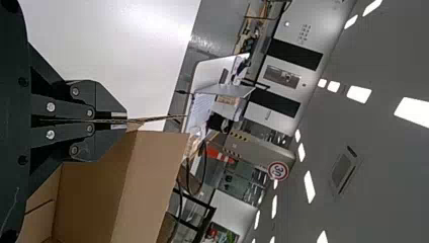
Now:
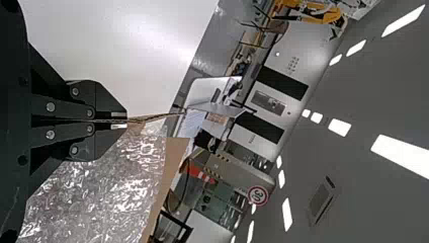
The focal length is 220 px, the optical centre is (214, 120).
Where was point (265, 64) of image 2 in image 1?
[275, 36]
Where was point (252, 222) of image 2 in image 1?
[275, 196]
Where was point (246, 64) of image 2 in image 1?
[254, 39]
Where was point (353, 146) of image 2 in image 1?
[375, 113]
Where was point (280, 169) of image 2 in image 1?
[299, 143]
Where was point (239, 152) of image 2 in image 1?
[256, 129]
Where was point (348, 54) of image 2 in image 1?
[364, 13]
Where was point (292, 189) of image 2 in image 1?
[313, 162]
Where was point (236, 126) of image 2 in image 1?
[250, 103]
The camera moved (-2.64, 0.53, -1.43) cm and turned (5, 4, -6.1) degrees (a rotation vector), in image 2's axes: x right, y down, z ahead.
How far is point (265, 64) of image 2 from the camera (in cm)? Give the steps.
Same point in image 1: (275, 36)
Lens distortion: small
With the camera's turn undone = (275, 36) rotated by (-5, -4, 6.1) degrees = (264, 64)
Shift in x = 264 - 265 = -1 px, too small to triangulate
Depth by eye ≈ 1015.4 cm
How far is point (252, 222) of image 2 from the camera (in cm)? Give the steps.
Same point in image 1: (275, 196)
Lens distortion: small
With the camera's turn undone = (275, 196) rotated by (-5, -4, 6.1) degrees = (251, 222)
Shift in x = 251 - 252 = -1 px, too small to triangulate
Depth by eye ≈ 845.7 cm
